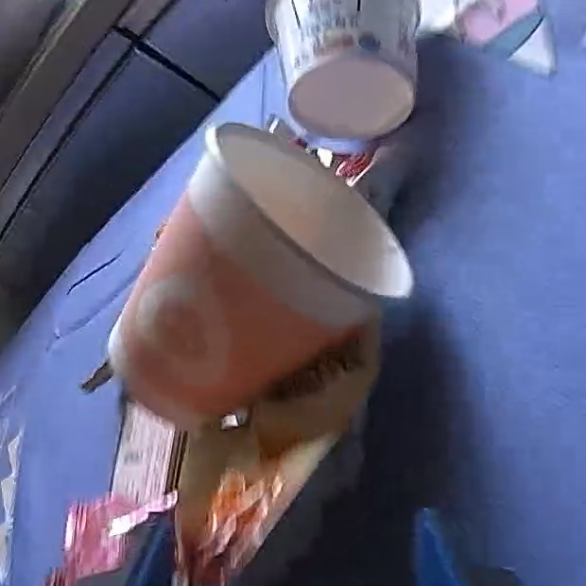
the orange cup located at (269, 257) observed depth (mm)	140
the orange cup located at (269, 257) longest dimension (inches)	3.8
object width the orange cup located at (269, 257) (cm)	5.8
